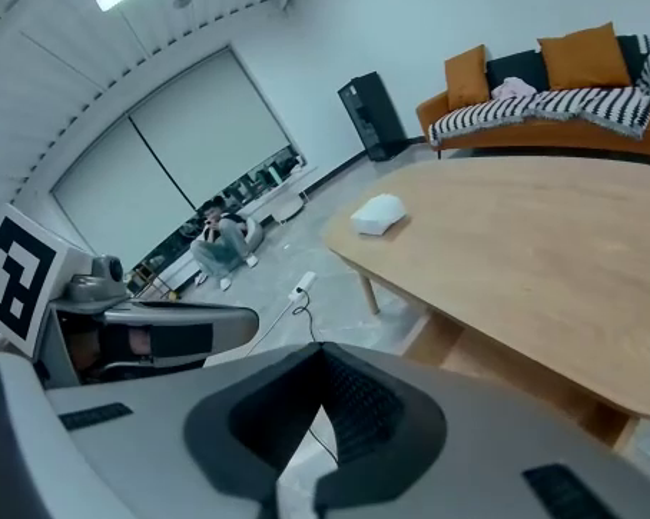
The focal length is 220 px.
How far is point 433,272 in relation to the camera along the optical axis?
1.142 feet

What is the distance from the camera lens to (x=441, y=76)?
1468 mm

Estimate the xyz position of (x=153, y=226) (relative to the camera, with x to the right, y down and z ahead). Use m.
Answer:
(-2.487, -0.432, 2.639)

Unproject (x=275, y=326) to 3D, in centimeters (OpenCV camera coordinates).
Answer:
(-28.8, 39.7, 123.9)

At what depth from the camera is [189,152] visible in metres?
2.50

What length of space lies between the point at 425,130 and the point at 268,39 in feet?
8.86

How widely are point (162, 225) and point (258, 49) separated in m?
2.87

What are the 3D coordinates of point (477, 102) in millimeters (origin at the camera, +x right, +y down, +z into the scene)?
(1139, -1136, 1159)

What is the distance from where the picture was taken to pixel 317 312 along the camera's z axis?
1.14m

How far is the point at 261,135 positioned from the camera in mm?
2791

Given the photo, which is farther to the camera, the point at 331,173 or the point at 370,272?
the point at 331,173

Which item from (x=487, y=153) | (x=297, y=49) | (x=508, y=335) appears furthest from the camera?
(x=297, y=49)

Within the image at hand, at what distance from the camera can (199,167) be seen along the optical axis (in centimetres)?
263.4

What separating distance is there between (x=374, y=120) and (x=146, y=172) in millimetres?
3115

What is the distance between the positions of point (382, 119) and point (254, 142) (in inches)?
72.08

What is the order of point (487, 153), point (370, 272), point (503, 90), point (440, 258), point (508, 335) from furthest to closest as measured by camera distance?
point (487, 153) > point (503, 90) > point (370, 272) > point (440, 258) > point (508, 335)

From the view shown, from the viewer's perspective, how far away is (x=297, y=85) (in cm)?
251.0

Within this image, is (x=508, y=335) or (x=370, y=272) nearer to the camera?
(x=508, y=335)

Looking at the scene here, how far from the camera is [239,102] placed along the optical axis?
8.211 feet

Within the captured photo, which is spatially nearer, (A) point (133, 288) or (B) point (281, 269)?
(B) point (281, 269)

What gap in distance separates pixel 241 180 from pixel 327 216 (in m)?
1.67

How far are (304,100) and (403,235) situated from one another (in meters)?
3.15

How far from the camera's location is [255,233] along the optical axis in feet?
8.24
